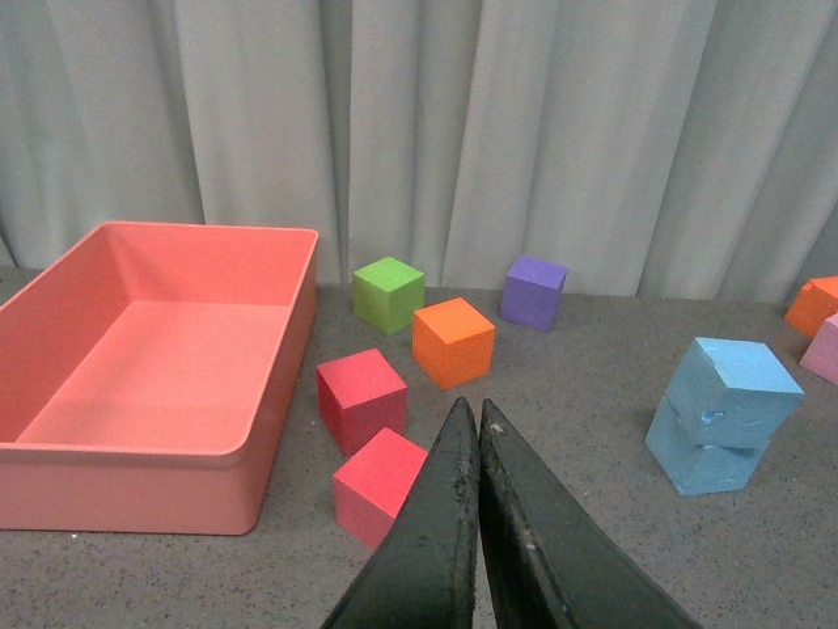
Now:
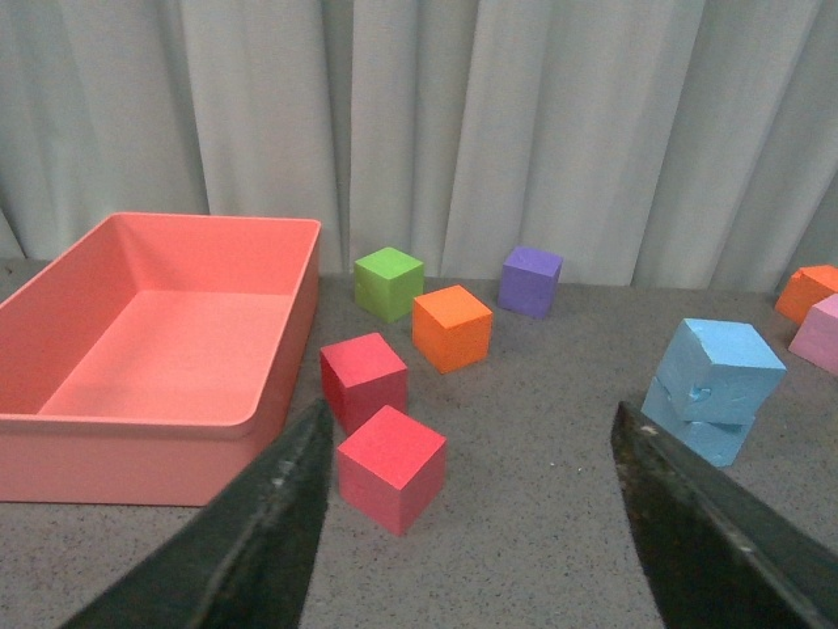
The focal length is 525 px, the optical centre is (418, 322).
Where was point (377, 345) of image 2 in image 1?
[376, 362]
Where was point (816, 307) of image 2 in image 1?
[829, 321]
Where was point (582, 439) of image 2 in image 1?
[587, 460]
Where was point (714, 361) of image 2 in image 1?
[728, 384]
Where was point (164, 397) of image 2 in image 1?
[155, 415]
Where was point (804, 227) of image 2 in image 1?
[815, 237]
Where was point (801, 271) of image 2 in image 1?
[812, 283]
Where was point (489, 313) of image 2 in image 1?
[491, 328]
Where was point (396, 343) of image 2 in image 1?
[395, 358]
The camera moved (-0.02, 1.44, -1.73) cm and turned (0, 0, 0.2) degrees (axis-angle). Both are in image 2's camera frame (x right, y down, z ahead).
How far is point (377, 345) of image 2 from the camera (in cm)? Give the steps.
Match in image 1: (376, 362)
Lens distortion: small
Corrected for the turn = (376, 362) rotated by (0, 0, -0.2) degrees = (376, 362)
Shift in y = 362 - 345 = 17 px
Pixels from centre = 362 - 322 = 40 px
Depth = (focal length × move down - pixels from centre × move ahead) / shift = (525 × 1.44 - 40 × (-1.73)) / 17 = (756 - (-69.2)) / 17 = 825.2 / 17 = 48.5 cm
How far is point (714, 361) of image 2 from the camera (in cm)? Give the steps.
Match in image 1: (728, 384)
Lens distortion: small
Corrected for the turn = (728, 384) rotated by (0, 0, -0.2) degrees = (728, 383)
Shift in y = 383 - 361 = 22 px
Pixels from centre = 383 - 322 = 61 px
Depth = (focal length × move down - pixels from centre × move ahead) / shift = (525 × 1.44 - 61 × (-1.73)) / 22 = (756 - (-105.53)) / 22 = 861.53 / 22 = 39.2 cm
